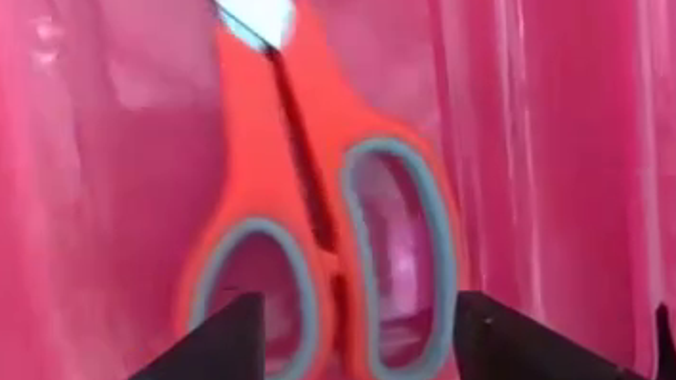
Depth estimate for the spot at <296, 147>, please. Tell me briefly. Close to 155mm.
Find the distance between the spot at <233, 140> and the camera. Answer in a sentence. That's 149mm.
I'd like the distance from the camera to the spot at <470, 174>. Answer in a sentence. The spot at <470, 174> sits about 173mm away.
Estimate how far from the lens the spot at <100, 39> is. Answer in a sentence. It's 149mm away.
distance camera the spot at <104, 298>
Tell me briefly. Estimated at 152mm.
How far back from the lens is the spot at <503, 134>? Tell me briefly. Around 174mm.
